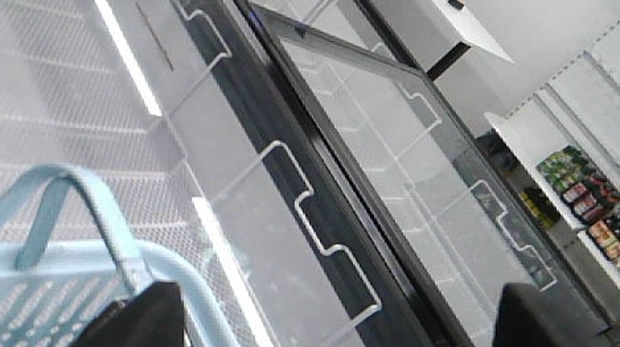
fingertips to the basket near (58, 265) along approach axis: 23 cm
the basket near (58, 265) side-to-side offset: left by 16 cm
